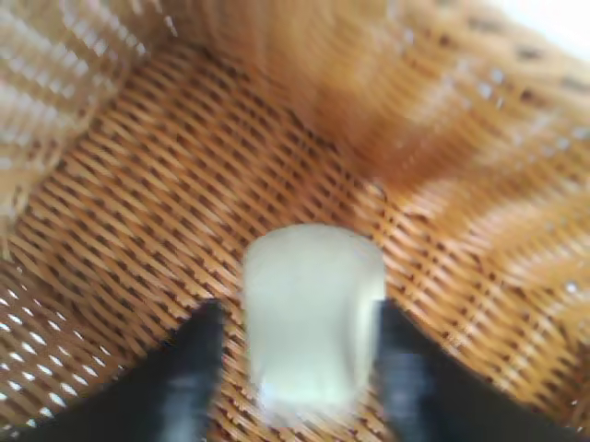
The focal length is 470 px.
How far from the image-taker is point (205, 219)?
0.177 metres

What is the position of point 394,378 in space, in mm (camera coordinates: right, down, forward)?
(24, 41, 117)

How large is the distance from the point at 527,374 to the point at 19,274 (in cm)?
18.9

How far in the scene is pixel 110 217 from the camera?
17.7cm

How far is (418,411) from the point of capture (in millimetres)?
100

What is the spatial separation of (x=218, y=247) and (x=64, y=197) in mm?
61

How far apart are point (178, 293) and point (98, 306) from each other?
0.097 ft

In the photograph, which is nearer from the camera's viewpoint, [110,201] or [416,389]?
[416,389]

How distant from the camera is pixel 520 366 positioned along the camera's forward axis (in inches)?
6.79

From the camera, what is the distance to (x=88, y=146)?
17.9cm

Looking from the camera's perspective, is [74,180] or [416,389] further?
[74,180]

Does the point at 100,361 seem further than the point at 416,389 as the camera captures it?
Yes

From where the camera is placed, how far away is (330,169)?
0.178 m

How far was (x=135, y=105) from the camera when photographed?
180 mm

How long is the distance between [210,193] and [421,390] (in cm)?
10.8

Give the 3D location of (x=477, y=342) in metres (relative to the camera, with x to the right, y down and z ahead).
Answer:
(0.065, 0.048, 0.173)

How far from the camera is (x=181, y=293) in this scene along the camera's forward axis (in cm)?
17.5

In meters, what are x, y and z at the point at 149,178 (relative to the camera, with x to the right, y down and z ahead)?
(-0.056, -0.012, 0.178)

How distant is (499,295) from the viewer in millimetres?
175

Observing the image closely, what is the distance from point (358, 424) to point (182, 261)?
8.9 centimetres

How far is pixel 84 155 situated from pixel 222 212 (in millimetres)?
56
